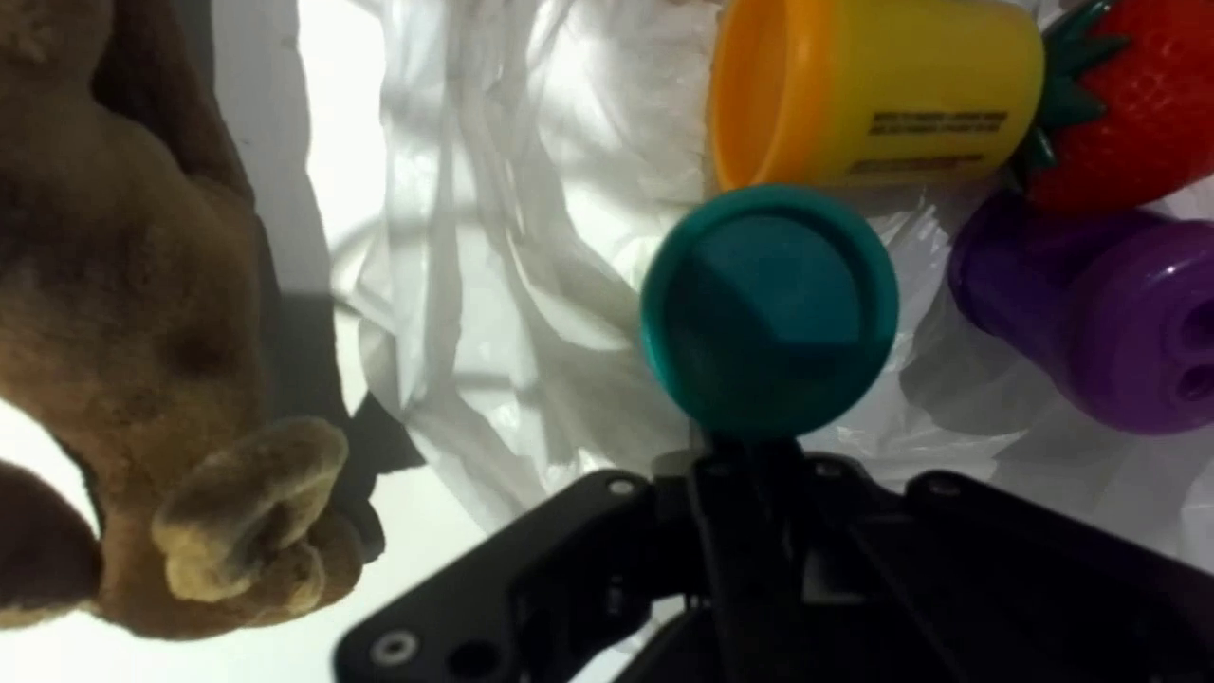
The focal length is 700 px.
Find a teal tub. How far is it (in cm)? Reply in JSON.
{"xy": [768, 313], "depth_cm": 13.3}
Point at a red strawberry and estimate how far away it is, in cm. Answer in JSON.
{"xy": [1128, 114], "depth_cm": 13.3}
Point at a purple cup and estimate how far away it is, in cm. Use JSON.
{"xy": [1099, 313], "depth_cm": 14.0}
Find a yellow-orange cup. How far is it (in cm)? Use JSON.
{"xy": [910, 103], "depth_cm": 13.3}
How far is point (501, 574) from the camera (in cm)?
9.8
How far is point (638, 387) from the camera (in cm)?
18.2
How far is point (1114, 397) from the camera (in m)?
0.144
